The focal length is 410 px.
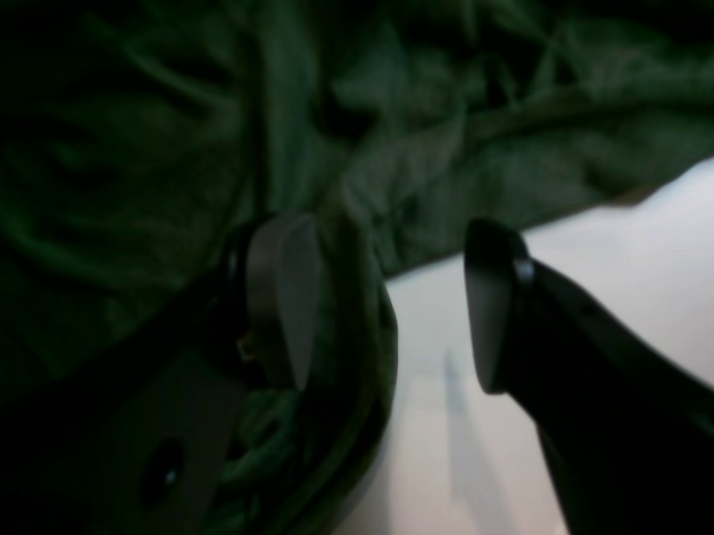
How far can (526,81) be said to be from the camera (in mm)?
174

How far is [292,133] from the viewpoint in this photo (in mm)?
180

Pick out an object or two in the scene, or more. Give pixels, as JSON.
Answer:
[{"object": "t-shirt", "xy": [357, 149]}]

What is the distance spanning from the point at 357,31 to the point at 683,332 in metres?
0.186

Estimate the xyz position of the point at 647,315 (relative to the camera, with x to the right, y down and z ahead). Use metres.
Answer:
(0.118, 0.019, 0.156)

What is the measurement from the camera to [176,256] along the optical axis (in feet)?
0.605

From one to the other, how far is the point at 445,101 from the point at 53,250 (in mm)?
187

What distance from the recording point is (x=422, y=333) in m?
0.169

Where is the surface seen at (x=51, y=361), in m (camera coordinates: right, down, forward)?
(-0.133, 0.041, 0.188)

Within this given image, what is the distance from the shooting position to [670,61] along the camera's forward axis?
16.4 centimetres

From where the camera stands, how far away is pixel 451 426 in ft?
0.529

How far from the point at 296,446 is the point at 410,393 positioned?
0.049 meters

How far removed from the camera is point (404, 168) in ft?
0.556

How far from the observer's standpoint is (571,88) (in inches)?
6.51

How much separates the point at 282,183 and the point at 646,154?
0.156 m
